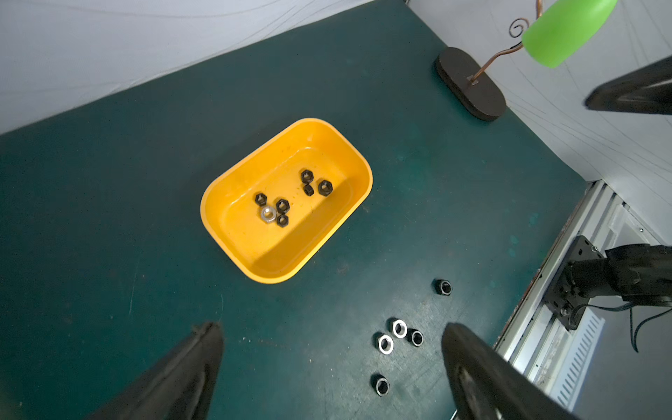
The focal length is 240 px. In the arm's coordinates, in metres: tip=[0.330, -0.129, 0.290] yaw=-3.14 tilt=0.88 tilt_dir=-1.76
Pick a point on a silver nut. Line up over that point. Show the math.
Silver nut: pixel (268, 214)
Where the gripper would land: (290, 315)
Offset right in the picture ~ -0.046 m
Offset up in the picture ~ 0.141 m
Picture right, in the arm's axes = (cos(yaw), sin(yaw)) = (cos(-3.14), sin(-3.14)) = (-1.000, -0.002)
Picture up, in the arm's axes = (-sin(yaw), cos(yaw)) = (0.002, -1.000)
Move = offset right * picture right + offset up * picture up = -0.046 * (-1.000, -0.002) + 0.141 * (0.002, -1.000) = (0.046, -0.141) m
Target = tip + move = (0.330, -0.129) + (0.046, -0.141) = (0.376, -0.270) m
Distance to move = sqrt(0.046**2 + (-0.141)**2) = 0.148 m
Lined up before the move (within 0.02 m)? 0.148 >= 0.02, so no
